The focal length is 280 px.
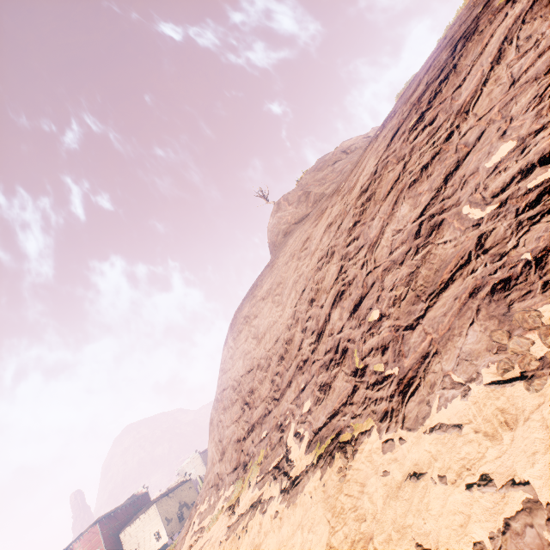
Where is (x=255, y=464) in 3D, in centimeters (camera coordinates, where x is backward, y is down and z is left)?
(-804, 554, 57)

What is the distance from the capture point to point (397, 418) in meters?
3.20

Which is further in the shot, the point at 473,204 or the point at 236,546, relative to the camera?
the point at 236,546

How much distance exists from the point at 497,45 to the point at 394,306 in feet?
16.0

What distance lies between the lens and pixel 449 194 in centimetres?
436

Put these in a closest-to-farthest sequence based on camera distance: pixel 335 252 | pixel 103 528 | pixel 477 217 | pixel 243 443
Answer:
pixel 477 217 < pixel 335 252 < pixel 243 443 < pixel 103 528

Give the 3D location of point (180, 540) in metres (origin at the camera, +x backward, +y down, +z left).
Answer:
(-11.54, 11.16, 3.95)

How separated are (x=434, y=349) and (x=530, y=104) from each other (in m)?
3.33

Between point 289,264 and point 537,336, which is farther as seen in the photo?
point 289,264

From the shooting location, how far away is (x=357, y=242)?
742cm

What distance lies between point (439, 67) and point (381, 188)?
3219 millimetres

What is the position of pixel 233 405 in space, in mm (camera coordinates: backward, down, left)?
(-14086, 6669, 2135)

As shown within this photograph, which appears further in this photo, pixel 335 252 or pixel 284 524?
pixel 335 252

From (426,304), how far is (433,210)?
6.03 ft

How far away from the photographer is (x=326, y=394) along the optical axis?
586 centimetres

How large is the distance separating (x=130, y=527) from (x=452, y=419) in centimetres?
7235

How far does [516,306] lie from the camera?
7.73ft

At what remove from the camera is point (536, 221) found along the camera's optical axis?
2564 millimetres

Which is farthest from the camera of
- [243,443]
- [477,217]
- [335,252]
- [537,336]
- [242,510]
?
[243,443]

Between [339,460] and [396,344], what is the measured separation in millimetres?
1818

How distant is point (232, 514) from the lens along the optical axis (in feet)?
23.7

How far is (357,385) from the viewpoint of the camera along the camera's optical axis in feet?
15.5

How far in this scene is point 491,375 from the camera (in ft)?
7.22
